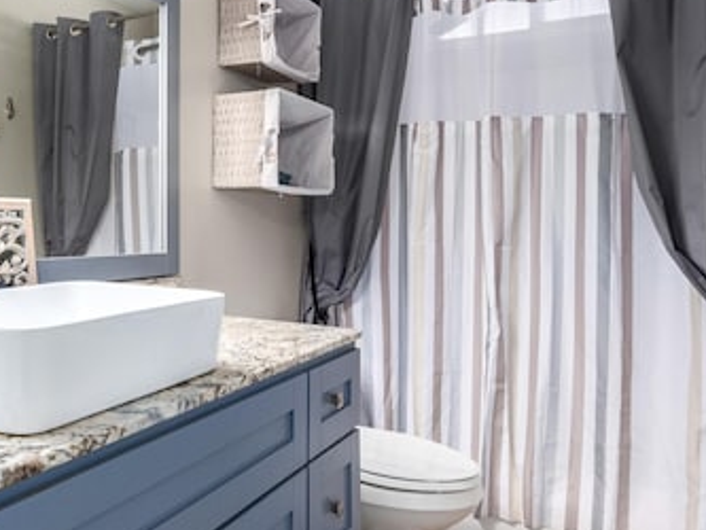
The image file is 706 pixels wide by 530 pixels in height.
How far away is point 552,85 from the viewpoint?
2187 mm

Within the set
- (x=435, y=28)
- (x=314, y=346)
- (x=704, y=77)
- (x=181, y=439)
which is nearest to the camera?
(x=181, y=439)

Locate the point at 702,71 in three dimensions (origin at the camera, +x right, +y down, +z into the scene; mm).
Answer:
(957, -553, 1934)

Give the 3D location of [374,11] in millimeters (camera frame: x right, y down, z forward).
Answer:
(66, -912, 2245)

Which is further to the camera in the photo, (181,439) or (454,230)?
(454,230)

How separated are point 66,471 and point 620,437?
1905mm

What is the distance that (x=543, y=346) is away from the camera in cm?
226

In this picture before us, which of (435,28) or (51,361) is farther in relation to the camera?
(435,28)

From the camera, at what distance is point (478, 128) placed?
7.46ft

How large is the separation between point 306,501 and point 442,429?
3.91 feet

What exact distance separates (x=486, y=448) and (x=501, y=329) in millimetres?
412

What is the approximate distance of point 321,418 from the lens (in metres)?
1.32

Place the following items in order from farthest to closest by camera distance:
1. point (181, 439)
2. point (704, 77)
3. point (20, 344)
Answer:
point (704, 77)
point (181, 439)
point (20, 344)

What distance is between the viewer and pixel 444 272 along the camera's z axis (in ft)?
7.70

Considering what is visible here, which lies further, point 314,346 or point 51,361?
point 314,346

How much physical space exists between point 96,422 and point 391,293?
1.70 meters

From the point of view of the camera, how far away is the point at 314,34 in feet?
6.99

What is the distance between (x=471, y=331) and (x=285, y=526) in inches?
50.0

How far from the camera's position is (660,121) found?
79.2 inches

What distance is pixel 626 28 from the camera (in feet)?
6.51

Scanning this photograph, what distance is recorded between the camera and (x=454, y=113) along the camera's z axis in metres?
2.30

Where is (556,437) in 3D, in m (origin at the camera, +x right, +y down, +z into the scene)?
(0.64, 0.56, 2.27)

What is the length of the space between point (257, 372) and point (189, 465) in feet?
0.68
